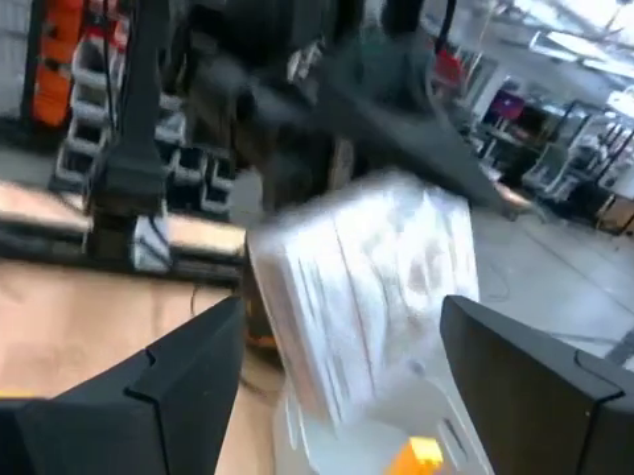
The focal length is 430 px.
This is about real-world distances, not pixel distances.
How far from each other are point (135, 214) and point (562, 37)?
5.684 m

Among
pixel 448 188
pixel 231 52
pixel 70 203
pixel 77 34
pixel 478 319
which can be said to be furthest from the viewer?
pixel 77 34

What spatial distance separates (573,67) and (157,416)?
5984mm

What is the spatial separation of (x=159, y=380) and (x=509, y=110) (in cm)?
588.2

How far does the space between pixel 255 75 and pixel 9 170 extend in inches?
91.38

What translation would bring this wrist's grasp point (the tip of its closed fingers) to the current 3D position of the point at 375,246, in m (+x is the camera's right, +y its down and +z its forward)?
(0.012, -0.017, 0.027)

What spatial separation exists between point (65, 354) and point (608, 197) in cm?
605.5

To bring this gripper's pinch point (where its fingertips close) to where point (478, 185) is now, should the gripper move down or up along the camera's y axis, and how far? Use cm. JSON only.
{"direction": "up", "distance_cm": 3.7}

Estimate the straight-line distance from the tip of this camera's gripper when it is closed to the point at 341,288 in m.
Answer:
0.023

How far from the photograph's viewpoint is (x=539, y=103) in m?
5.121

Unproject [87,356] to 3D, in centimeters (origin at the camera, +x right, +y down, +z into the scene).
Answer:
(-23.7, 12.4, 43.0)

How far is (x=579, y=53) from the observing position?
4.849 metres

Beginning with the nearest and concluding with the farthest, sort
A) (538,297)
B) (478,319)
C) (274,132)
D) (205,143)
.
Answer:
(478,319)
(274,132)
(205,143)
(538,297)

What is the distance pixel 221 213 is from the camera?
7.566ft

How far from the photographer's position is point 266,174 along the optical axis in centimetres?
21.2

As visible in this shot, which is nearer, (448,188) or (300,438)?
(448,188)

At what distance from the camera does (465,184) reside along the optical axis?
0.477 ft

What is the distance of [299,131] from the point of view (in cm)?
19.9

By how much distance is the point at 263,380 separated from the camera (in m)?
0.503

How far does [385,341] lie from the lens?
141mm

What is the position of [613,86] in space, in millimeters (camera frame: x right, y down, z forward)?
(3294, -1683, 4854)

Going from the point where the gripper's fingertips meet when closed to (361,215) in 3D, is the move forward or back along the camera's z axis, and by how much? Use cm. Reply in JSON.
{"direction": "forward", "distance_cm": 2.6}

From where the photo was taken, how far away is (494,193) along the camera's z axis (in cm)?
14.7

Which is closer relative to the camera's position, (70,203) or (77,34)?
(70,203)

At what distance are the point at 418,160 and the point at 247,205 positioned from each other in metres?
2.724

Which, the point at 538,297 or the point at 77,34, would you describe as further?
the point at 538,297

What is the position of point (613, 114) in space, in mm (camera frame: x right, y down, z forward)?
(3343, -1395, 4924)
